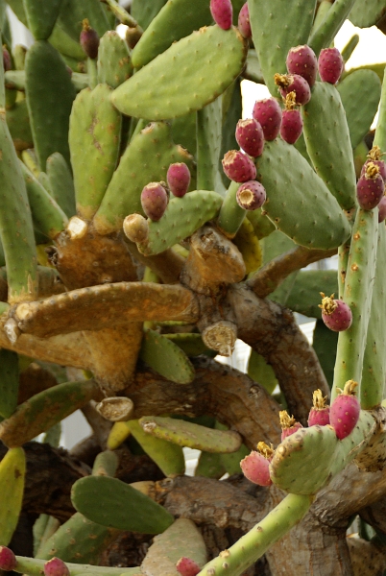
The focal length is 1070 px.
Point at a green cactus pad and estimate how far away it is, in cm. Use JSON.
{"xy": [93, 146], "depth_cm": 184.3}
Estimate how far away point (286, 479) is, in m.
1.308
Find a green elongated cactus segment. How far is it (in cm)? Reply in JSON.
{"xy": [356, 298], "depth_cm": 149.9}
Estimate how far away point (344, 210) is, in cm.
163.4
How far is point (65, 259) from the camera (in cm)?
182.8
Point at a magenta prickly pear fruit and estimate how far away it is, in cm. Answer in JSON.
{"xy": [345, 411], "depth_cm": 134.9}
